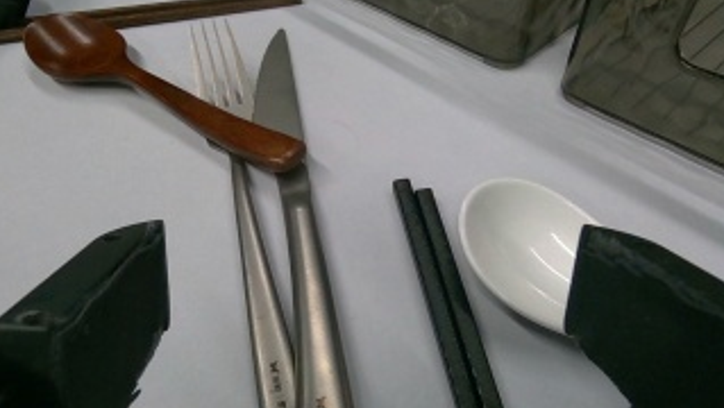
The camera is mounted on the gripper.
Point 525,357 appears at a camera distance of 0.136 metres.
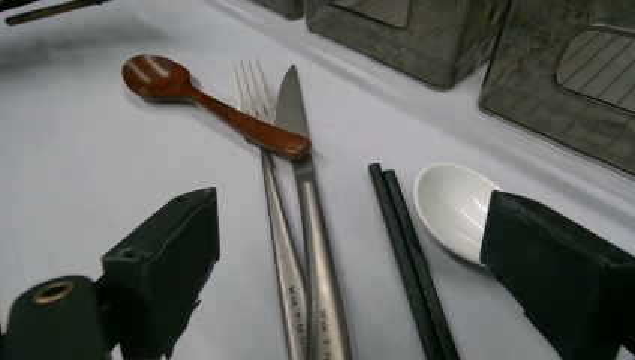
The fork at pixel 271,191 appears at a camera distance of 0.170 metres.
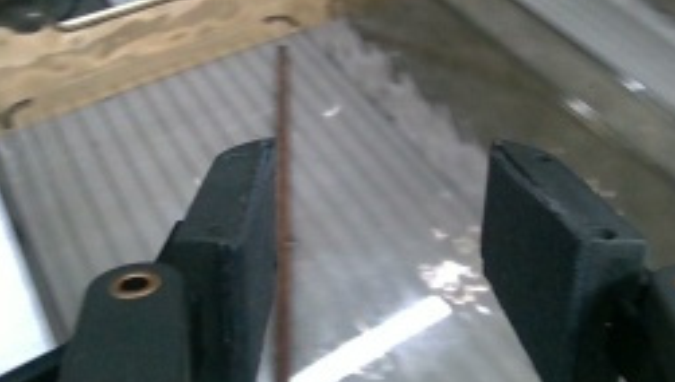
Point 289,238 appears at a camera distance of 0.229 metres.
